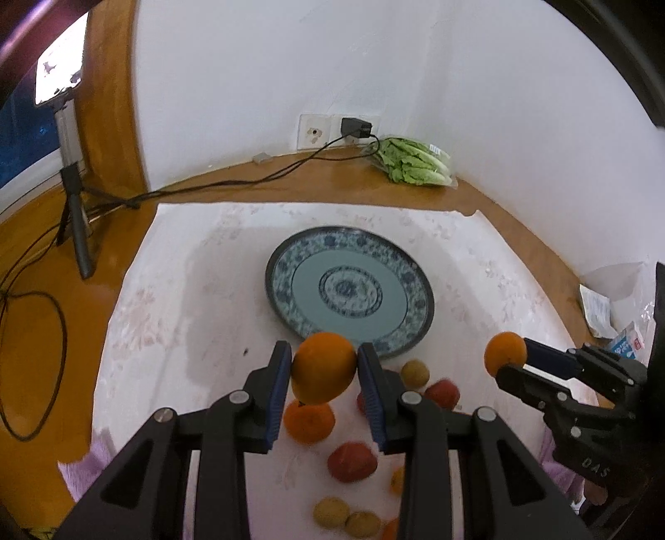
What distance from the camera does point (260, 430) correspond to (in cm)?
6.9

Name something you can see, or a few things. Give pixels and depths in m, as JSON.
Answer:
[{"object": "blue-patterned plate", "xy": [350, 290], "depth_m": 0.263}, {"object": "charger", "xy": [355, 126], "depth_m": 0.501}]

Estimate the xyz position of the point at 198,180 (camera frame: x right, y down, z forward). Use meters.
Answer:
(-0.224, -0.187, 0.396)

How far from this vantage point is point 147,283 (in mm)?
229

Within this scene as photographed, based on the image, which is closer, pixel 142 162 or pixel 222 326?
pixel 222 326

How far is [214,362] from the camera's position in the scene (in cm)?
19.2

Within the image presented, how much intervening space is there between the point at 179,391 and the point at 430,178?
573 millimetres

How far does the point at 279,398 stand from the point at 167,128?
44.0 centimetres

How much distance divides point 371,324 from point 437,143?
26.47 inches

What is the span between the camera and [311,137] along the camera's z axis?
1.672ft

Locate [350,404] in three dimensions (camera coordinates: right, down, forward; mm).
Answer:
(24, 98, 188)

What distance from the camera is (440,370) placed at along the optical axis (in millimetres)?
219

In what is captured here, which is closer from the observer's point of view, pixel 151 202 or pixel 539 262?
pixel 151 202

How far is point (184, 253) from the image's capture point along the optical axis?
267 mm

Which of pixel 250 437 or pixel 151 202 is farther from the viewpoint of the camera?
pixel 151 202

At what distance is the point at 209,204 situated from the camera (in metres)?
0.342

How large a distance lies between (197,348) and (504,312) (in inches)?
14.49

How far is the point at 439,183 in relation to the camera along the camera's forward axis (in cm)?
49.4
